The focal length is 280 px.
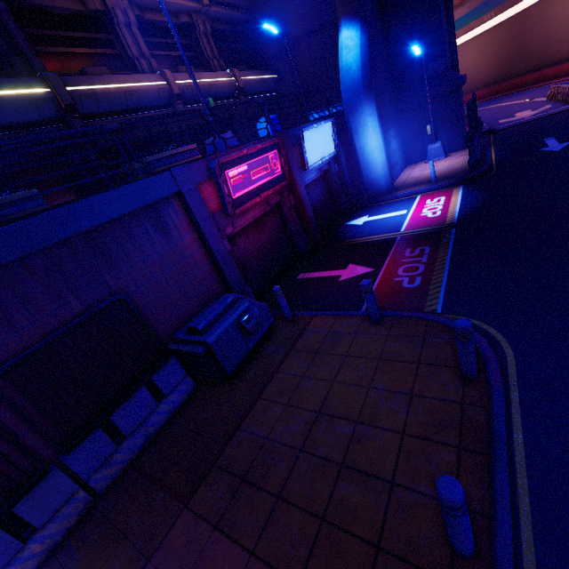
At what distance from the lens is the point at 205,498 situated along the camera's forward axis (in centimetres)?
438

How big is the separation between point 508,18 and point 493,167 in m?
36.5

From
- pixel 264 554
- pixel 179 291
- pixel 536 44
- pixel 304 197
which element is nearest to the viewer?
pixel 264 554

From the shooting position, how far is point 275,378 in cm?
613

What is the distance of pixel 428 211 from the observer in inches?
460

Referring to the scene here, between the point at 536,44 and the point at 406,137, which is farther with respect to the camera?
the point at 536,44

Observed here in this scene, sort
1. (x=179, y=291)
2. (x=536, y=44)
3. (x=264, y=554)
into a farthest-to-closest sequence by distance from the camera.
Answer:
(x=536, y=44), (x=179, y=291), (x=264, y=554)

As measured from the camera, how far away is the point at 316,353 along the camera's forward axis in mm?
6336

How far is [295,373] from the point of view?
19.7 ft

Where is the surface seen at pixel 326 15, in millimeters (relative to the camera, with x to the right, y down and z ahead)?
(2605, -16587, 17547)

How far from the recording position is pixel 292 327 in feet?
24.8

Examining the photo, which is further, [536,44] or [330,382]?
[536,44]

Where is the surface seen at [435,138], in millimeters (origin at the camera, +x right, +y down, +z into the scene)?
(9700, -9414, 18312)

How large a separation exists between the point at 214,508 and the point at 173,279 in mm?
4903

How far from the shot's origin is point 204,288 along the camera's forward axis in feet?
26.1

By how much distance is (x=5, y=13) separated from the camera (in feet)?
30.4

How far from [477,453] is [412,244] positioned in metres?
7.28

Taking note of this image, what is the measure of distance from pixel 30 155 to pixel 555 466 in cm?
1507

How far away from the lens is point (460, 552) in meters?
2.81

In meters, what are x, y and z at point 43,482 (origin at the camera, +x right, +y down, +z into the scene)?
(-3.87, 3.17, 4.56)

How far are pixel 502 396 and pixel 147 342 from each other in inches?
267

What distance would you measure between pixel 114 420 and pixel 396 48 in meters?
22.9

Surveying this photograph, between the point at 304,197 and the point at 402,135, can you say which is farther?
the point at 402,135
